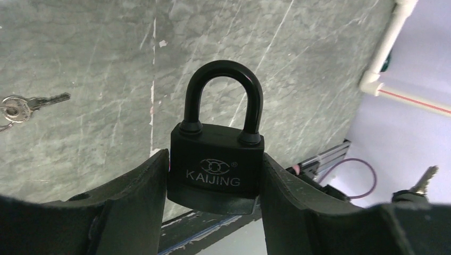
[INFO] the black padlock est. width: 0.05m
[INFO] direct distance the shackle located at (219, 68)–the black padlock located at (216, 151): 0.04m
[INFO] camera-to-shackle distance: 0.11m
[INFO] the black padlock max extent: 0.08m
